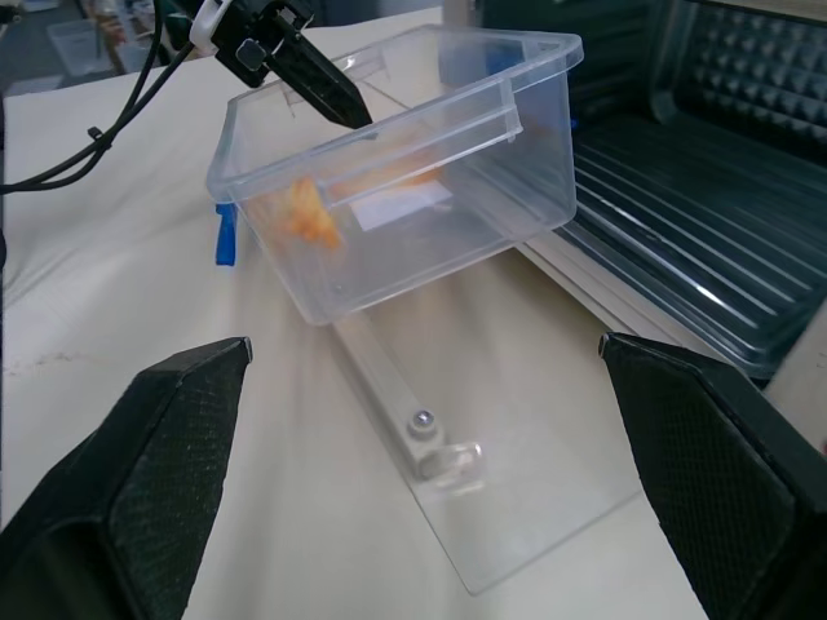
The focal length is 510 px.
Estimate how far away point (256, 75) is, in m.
0.292
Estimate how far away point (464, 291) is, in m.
0.314
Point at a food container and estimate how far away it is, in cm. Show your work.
Position in the image: (326, 222)
Opposite edges: (251, 223), (567, 93)
Size in the image = sqrt((567 - 251)^2 + (223 - 93)^2) = 342 px
Real size: about 14.6 cm
Depth = focal length * real size / size in the image = 510 * 14.6 / 342 = 21.8 cm
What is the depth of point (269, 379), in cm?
28.0
